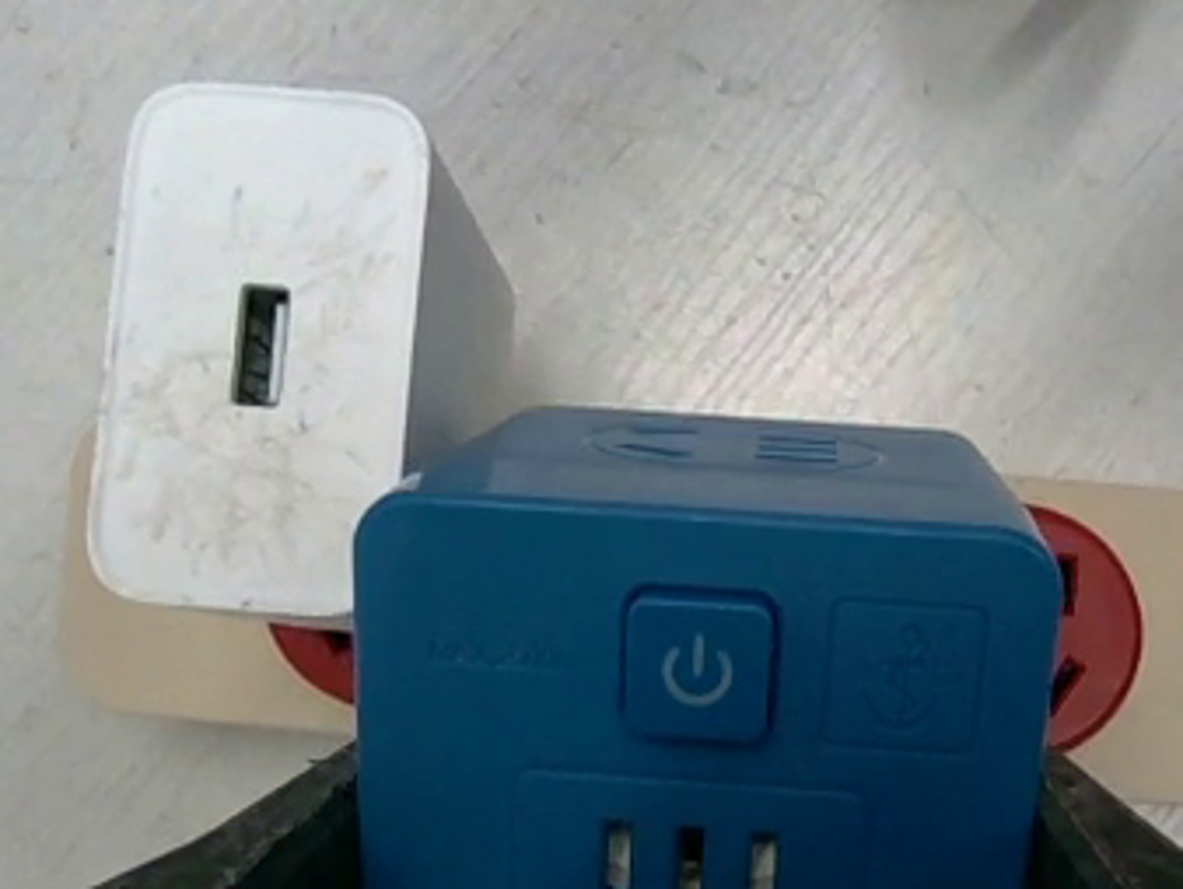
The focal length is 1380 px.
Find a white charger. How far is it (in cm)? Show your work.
Pixel: (309, 288)
Edge pixels: (282, 617), (337, 91)
Apparent size = √((337 − 282)² + (617 − 91)²) = 529 px
Physical size ≈ 5.4 cm
Depth = focal length × physical size ÷ apparent size = 1380 × 5.4 ÷ 529 = 14.1 cm
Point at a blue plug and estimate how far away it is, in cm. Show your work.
Pixel: (705, 677)
Edge pixels: (361, 752), (1039, 796)
Apparent size = √((1039 − 361)² + (796 − 752)²) = 679 px
Physical size ≈ 5.7 cm
Depth = focal length × physical size ÷ apparent size = 1380 × 5.7 ÷ 679 = 11.6 cm
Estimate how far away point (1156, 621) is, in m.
0.20
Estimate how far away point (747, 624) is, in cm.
11.1
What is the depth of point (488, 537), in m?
0.11
